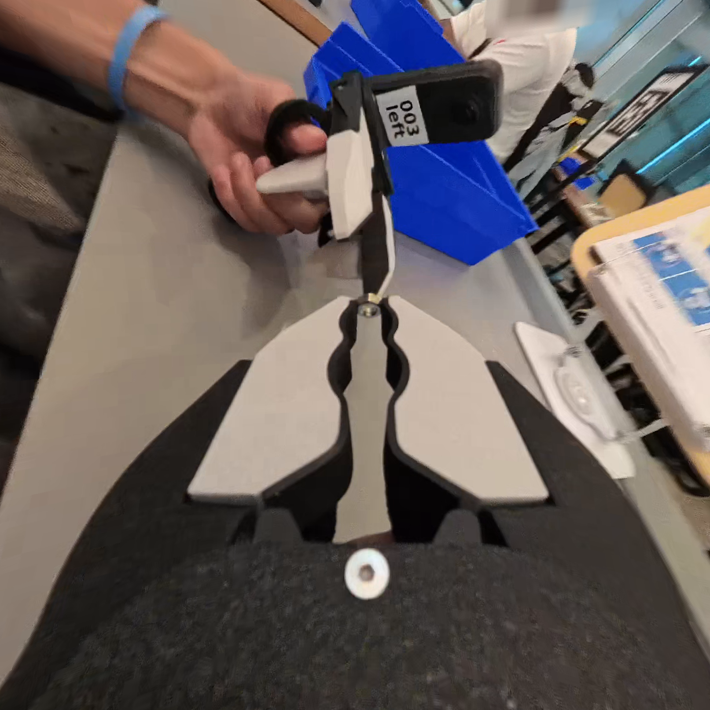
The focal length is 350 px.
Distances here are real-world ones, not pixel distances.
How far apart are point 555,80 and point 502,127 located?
19.9cm

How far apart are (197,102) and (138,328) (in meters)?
0.16

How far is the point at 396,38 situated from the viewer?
0.73 metres

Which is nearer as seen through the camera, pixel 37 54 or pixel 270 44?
pixel 37 54

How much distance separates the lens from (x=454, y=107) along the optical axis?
0.22 meters

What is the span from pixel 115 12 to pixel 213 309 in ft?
0.65

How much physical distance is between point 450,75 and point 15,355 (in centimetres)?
29.0

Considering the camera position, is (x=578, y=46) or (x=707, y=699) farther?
(x=578, y=46)

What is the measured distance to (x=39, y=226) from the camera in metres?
0.25

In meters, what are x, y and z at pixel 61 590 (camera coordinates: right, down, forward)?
(-0.041, 0.033, 0.056)

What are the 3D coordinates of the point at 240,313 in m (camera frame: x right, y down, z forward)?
(-0.077, -0.030, 0.244)

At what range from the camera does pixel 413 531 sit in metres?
0.24

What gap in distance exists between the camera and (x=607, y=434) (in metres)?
0.49

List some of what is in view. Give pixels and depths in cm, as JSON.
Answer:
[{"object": "grey table", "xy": [168, 294], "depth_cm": 21.9}, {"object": "small silver nut", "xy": [368, 308], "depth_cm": 14.3}]

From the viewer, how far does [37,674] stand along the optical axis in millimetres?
49

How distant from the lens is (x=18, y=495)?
14.7cm

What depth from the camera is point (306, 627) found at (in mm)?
47

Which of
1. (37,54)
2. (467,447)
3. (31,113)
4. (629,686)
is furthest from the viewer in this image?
(31,113)
